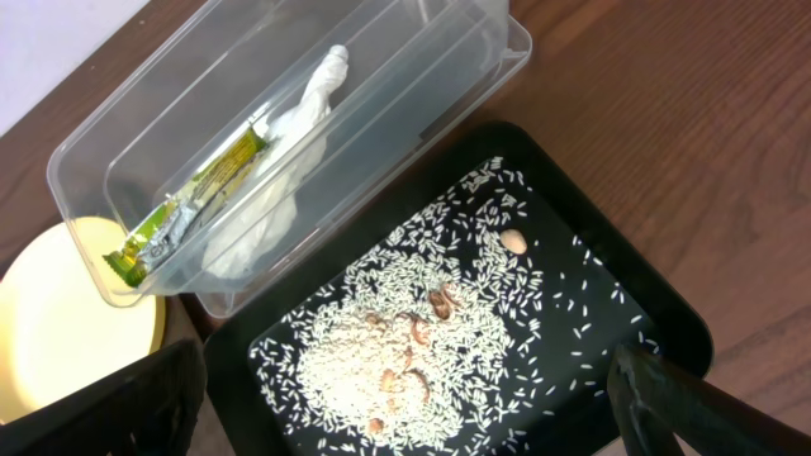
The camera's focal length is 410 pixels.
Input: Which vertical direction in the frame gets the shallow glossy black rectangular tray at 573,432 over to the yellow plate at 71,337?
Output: up
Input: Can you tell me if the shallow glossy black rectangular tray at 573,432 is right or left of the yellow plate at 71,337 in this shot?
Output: right
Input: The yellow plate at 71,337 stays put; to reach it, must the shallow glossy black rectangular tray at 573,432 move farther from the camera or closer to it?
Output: farther
